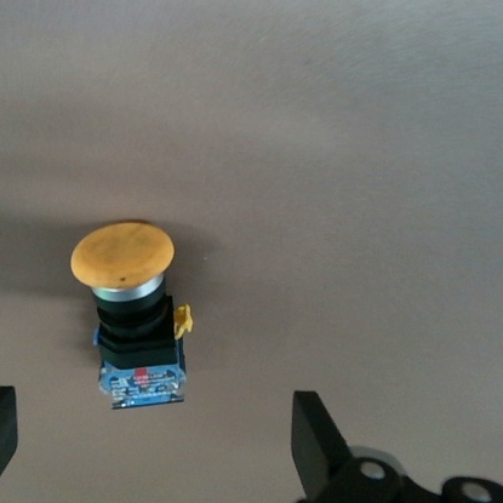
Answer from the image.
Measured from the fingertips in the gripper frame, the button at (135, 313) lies 1 cm to the left, 3 cm up and 2 cm forward.
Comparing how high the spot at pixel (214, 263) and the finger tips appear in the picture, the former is higher.
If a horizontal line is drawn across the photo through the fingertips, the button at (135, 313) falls above it.
